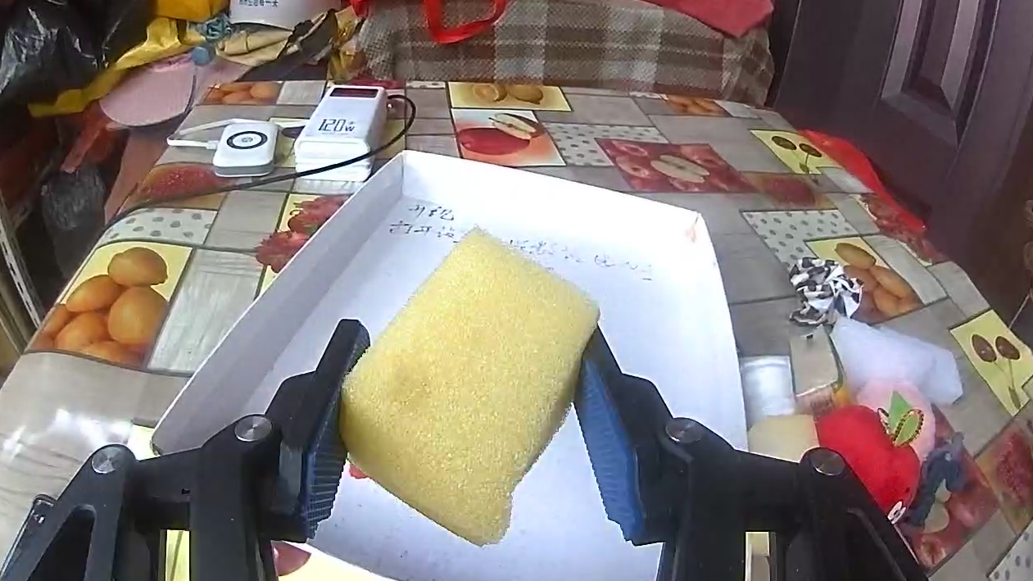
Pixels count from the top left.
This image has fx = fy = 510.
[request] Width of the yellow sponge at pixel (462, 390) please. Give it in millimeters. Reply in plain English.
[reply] The real width of the yellow sponge at pixel (462, 390) is roughly 40mm.
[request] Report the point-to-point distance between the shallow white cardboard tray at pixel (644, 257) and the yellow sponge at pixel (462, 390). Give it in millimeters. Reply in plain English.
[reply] The direct distance between the shallow white cardboard tray at pixel (644, 257) and the yellow sponge at pixel (462, 390) works out to 312mm.
